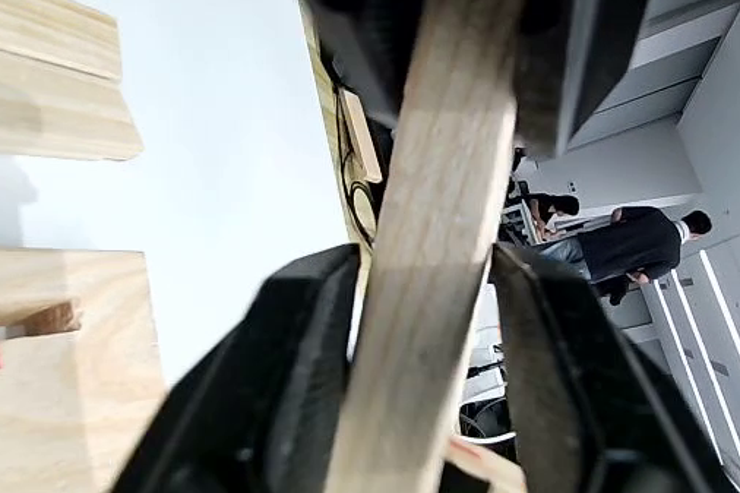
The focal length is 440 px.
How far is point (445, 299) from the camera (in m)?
0.088
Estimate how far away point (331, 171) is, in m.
0.449
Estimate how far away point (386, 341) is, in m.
0.087
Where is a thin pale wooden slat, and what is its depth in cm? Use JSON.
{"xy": [22, 106], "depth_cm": 17.1}
